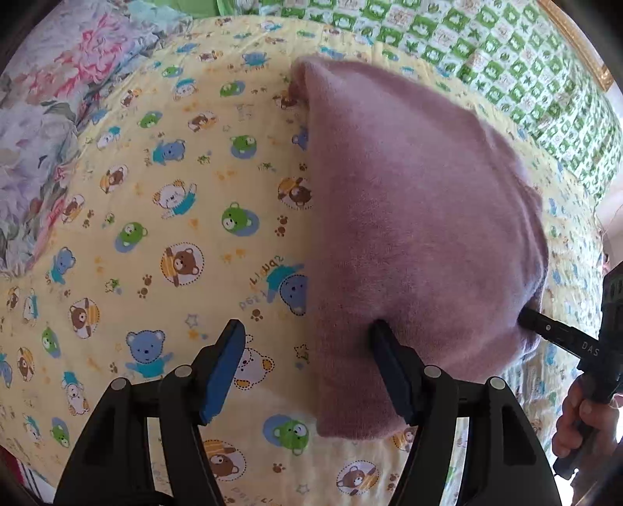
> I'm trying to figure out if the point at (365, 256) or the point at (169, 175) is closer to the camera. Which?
point at (365, 256)
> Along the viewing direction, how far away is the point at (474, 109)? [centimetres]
26.4
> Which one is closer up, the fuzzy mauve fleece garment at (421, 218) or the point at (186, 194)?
fuzzy mauve fleece garment at (421, 218)
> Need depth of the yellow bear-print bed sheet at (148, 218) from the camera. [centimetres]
14.5
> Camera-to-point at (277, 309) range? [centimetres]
14.5
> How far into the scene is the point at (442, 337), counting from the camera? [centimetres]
10.4
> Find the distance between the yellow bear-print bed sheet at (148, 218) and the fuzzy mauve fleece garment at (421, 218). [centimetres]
17.9
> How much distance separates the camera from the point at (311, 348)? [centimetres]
14.1
